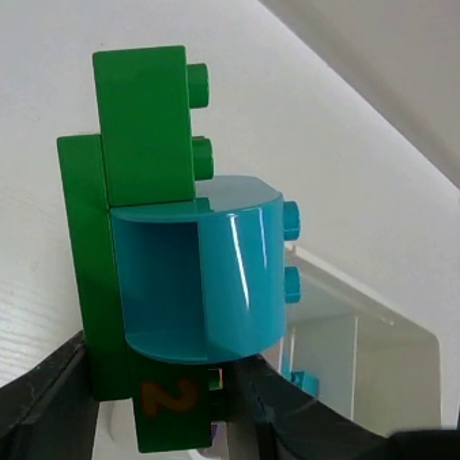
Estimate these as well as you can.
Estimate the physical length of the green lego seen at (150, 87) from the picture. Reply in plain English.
Lengthwise, the green lego seen at (150, 87) comes in at around 1.2 inches.
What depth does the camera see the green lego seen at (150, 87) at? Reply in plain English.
The camera is separated from the green lego seen at (150, 87) by 4.2 inches.
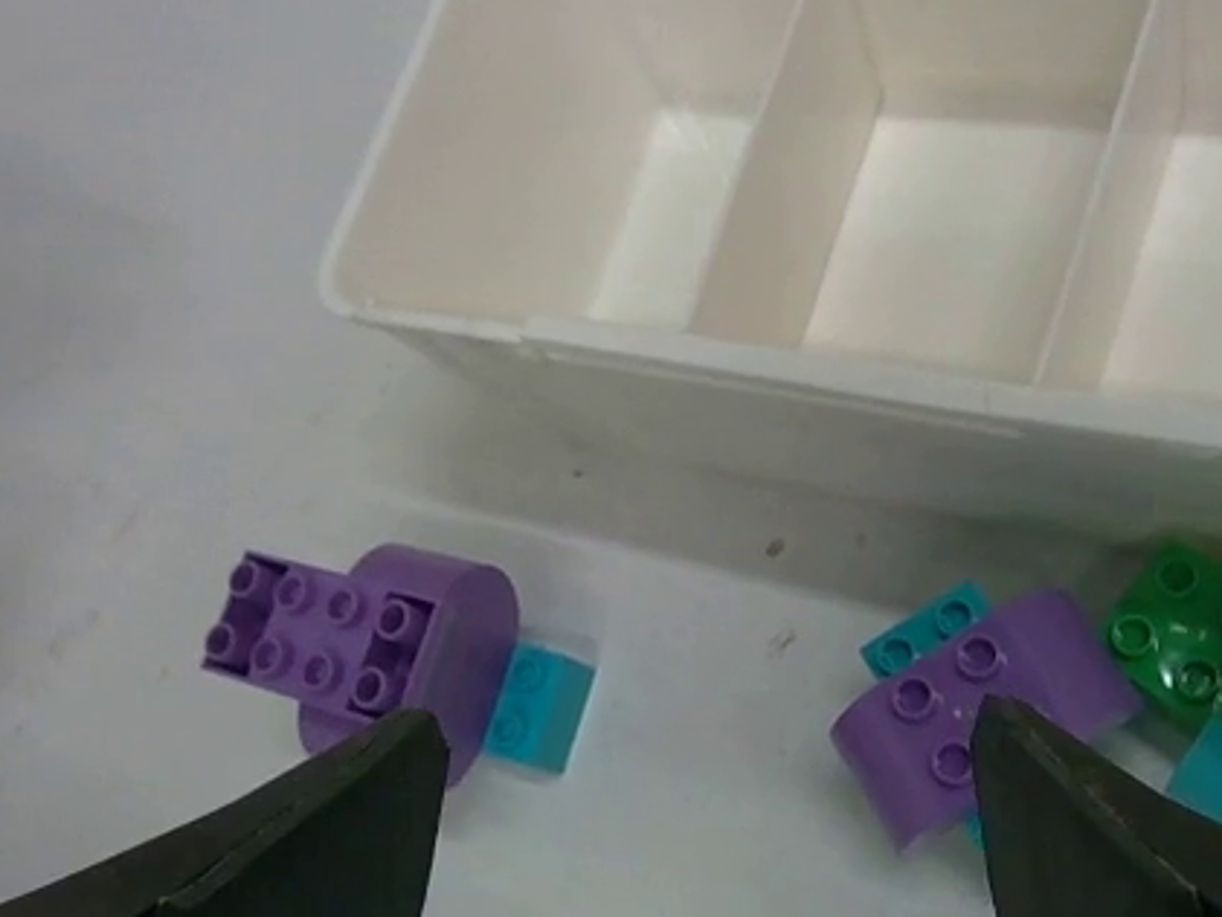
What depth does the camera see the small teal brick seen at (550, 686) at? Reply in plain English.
The camera is separated from the small teal brick seen at (550, 686) by 12.2 inches.
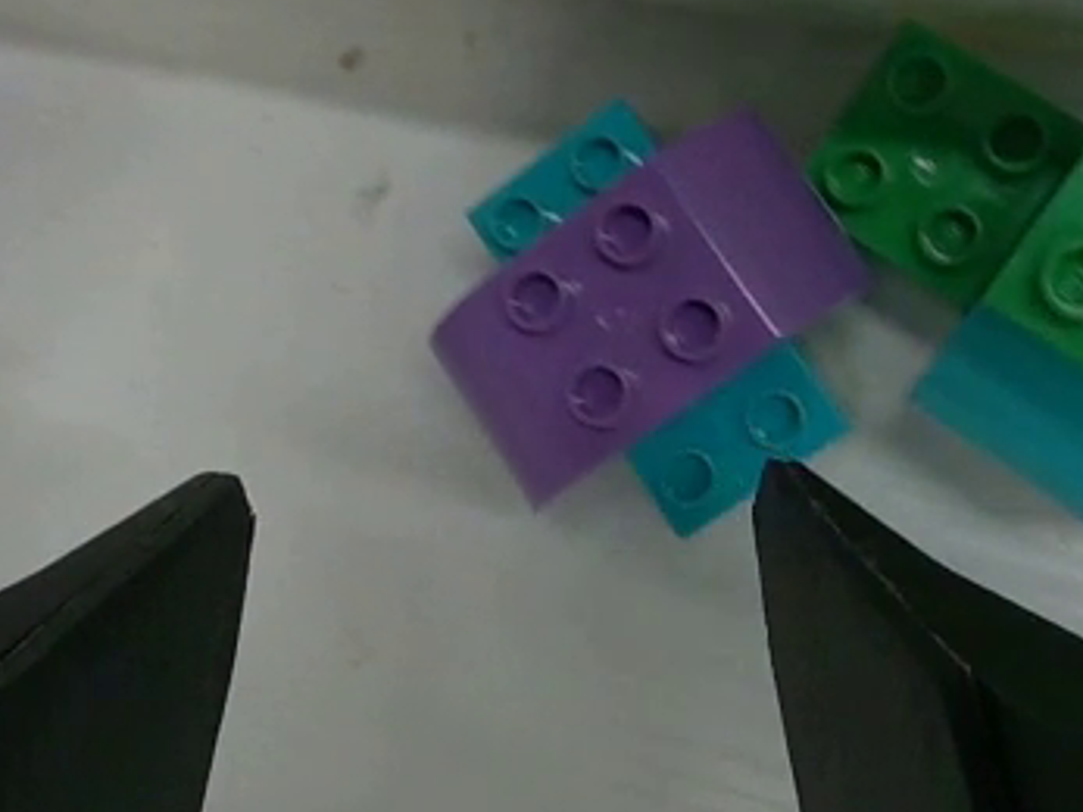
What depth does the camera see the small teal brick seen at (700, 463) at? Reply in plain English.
The camera is separated from the small teal brick seen at (700, 463) by 7.3 inches.
